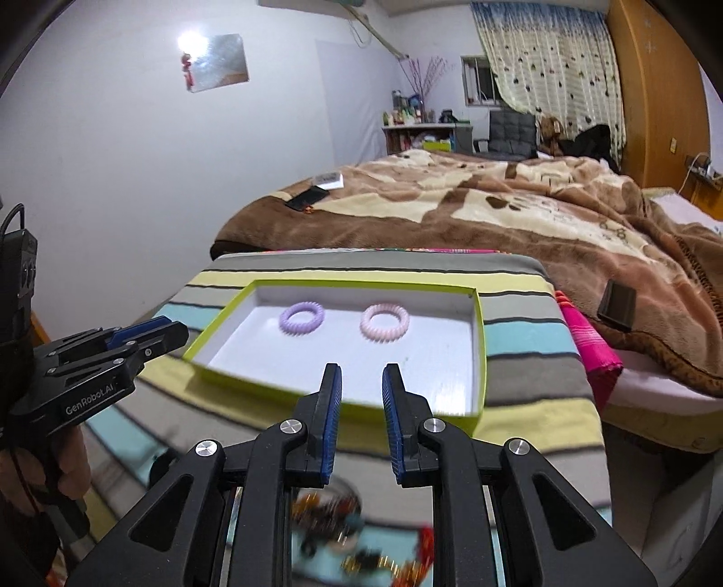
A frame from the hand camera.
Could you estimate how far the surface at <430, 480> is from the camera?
around 6.5cm
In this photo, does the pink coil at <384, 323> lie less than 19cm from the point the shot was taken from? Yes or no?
no
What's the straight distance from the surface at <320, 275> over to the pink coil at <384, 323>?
around 14.7cm
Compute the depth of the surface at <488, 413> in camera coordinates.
around 19.1cm
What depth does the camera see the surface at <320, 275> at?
around 39.7cm
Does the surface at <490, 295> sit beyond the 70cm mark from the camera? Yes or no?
no
